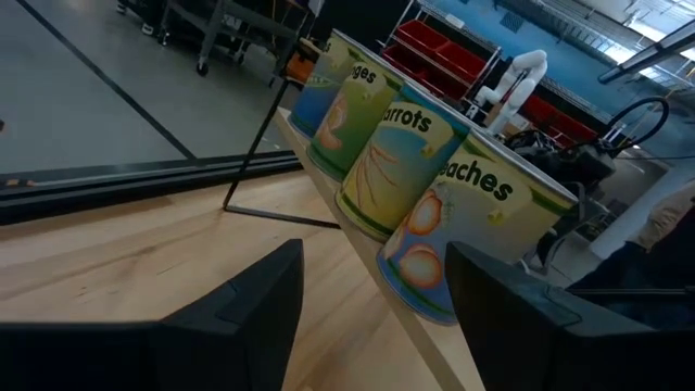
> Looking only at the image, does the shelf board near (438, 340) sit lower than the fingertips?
Yes.
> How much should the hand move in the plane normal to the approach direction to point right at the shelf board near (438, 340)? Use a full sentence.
Aligning the claw with the shelf board near (438, 340) in the tool frame takes 4 cm right and 8 cm down.
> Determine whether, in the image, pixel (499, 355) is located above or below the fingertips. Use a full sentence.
In the image, pixel (499, 355) is below the fingertips.
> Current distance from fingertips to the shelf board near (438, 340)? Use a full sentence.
The shelf board near (438, 340) is located 11 cm from the end effector's fingertips.
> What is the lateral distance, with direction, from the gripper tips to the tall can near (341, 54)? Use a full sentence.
Compared with the fingertips, the tall can near (341, 54) sits off to the side by 2 cm left.
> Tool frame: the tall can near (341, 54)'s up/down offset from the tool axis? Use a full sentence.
The end-effector-frame vertical offset from the gripper line to the tall can near (341, 54) comes out to 7 cm up.
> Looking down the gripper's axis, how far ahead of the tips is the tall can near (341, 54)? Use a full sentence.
Projected onto the approach axis, the distance from the fingertips to the tall can near (341, 54) comes to 25 cm.
